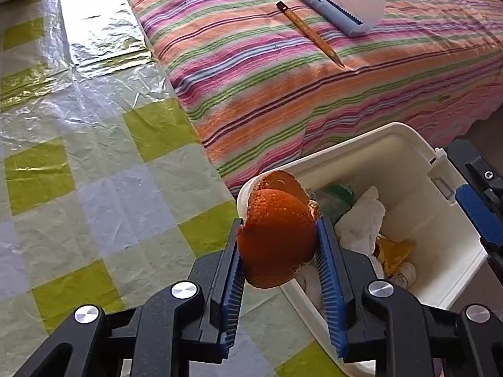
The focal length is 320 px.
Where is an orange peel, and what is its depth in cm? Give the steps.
Location: (275, 230)
Edge pixels: (239, 227), (317, 231)
Apparent span = √((317 - 239)² + (231 - 227)²) = 78 px
Real span ≈ 2.6 cm
Distance = focal length × real span / apparent span = 320 × 2.6 / 78 = 10.7 cm
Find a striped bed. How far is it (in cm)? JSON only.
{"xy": [304, 17], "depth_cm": 41.3}
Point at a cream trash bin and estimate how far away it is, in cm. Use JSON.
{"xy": [446, 253], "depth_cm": 31.3}
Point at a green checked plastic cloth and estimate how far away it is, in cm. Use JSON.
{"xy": [16, 175], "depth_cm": 18.7}
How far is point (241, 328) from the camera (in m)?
0.17
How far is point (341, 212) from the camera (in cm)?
31.0
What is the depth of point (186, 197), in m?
0.22
